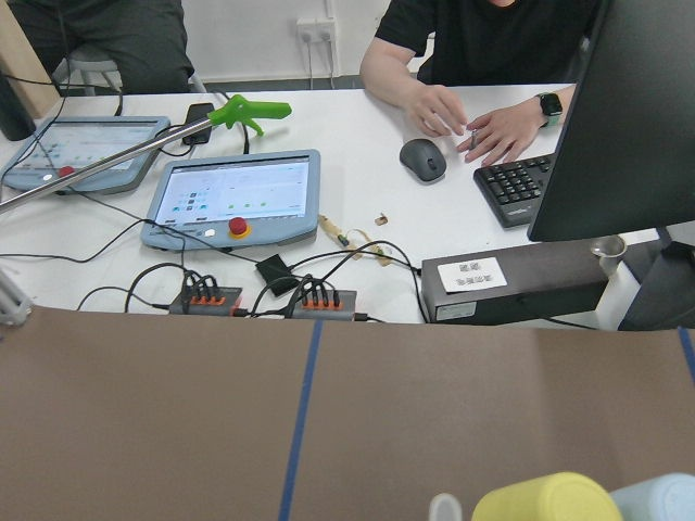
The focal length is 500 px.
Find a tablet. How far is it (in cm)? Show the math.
Position in the image: (234, 195)
Endpoints: (148, 210), (319, 194)
Size in pixels = sqrt((319 - 148)**2 + (210 - 194)**2) = 172 px
Physical size ~ 29.9 cm
Depth = focal length * physical size / size in pixels = 500 * 29.9 / 172 = 86.9 cm
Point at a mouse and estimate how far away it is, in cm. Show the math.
Position in the image: (421, 161)
Endpoints: (407, 142), (442, 177)
Size in pixels = sqrt((442 - 407)**2 + (177 - 142)**2) = 49 px
Physical size ~ 9.4 cm
Depth = focal length * physical size / size in pixels = 500 * 9.4 / 49 = 95.9 cm
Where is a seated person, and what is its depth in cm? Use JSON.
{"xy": [489, 43], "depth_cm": 109.0}
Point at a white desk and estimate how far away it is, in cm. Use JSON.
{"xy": [359, 137], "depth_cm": 100.0}
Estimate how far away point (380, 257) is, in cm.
78.5
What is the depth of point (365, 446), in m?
0.492
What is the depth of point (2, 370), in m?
0.588
